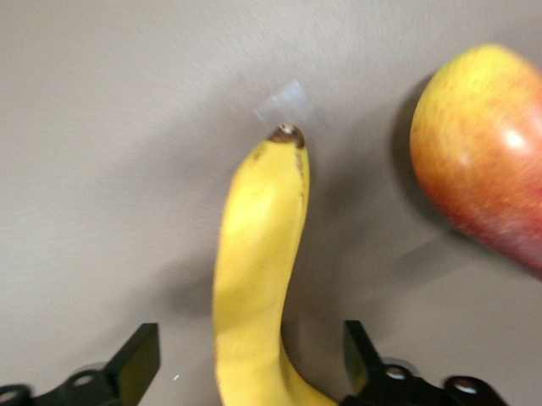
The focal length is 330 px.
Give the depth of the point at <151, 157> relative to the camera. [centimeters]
around 15.9 centimeters
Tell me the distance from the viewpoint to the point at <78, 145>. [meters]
around 0.158 meters
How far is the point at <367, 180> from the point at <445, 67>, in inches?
around 2.3 inches
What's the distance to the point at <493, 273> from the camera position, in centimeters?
around 17.3 centimeters
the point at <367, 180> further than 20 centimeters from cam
no
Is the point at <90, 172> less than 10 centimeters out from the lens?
no
